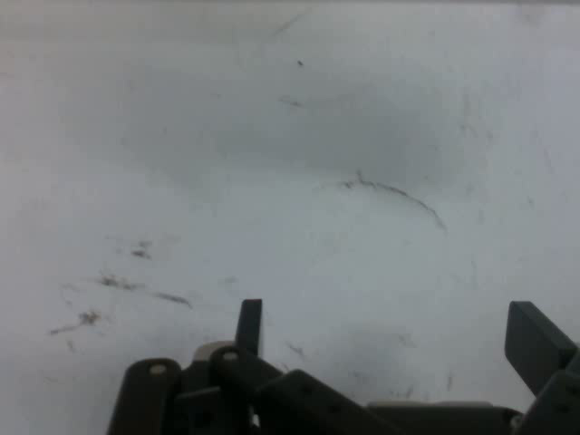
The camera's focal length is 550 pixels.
If I'm looking through this camera, how far away is the surface at (117, 120)? Answer in cm. Roughly is fine. Don't use digits. Twenty-five centimetres
In this picture, how far from the camera is the surface at (457, 213)? Answer in cm. Roughly is fine. Don't use digits. Twenty-five centimetres
From where this photo was taken, how far away is the surface at (140, 138)? Answer in cm. Roughly is fine. Don't use digits. Twenty-six centimetres
I'd like the distance from the camera to the surface at (41, 68). Answer in cm. Roughly is fine. Don't use digits. Twenty-five centimetres
Say whether the surface at (472, 250) is located less than 12 centimetres from the camera that shot this. No
Checking: how far is the surface at (372, 37) from my camera right now? Answer in cm. Roughly is fine. Don't use digits. Twenty-four centimetres
